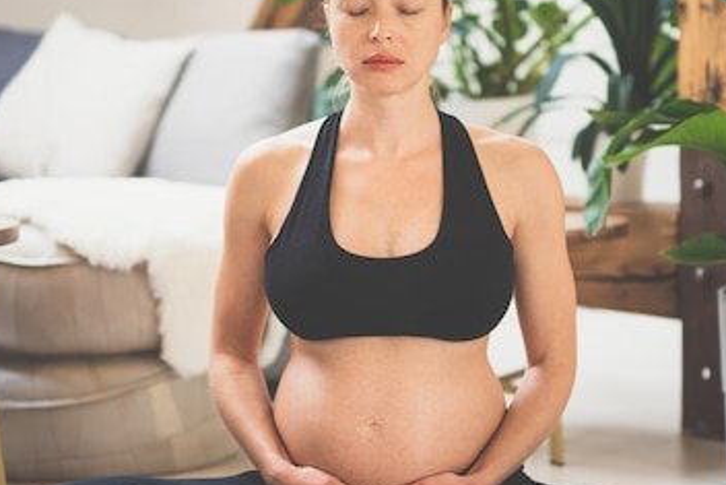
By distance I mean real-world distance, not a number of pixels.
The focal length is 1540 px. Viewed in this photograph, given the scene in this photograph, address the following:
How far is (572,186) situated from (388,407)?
3.86m

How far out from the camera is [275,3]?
4462 millimetres

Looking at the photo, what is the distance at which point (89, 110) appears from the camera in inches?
144

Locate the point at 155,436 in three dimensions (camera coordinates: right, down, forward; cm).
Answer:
(-37, 35, 277)

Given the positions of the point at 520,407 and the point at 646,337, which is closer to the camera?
the point at 520,407

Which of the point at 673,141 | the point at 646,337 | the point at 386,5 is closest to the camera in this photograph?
the point at 386,5

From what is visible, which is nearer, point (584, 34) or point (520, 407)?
point (520, 407)

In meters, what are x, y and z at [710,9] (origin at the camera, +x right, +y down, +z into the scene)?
(0.66, -0.44, 2.92)

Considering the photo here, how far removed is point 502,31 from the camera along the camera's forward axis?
3872 mm

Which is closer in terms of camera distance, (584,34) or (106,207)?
(106,207)

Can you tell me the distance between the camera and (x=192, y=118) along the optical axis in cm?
358

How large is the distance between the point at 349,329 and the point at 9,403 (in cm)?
112

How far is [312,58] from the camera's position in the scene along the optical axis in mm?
3591

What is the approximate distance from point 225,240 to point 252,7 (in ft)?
9.21

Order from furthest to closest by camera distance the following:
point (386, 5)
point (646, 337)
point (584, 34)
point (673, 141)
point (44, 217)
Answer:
point (584, 34) → point (646, 337) → point (44, 217) → point (673, 141) → point (386, 5)

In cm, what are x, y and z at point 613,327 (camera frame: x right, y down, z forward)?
(74, 25, 451)

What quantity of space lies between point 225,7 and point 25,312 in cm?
207

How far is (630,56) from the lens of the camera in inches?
125

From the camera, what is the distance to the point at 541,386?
74.0 inches

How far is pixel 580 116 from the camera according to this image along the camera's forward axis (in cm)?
552

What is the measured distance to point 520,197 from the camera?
1.89 m

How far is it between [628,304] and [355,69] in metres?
1.44

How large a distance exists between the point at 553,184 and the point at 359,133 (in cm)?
25
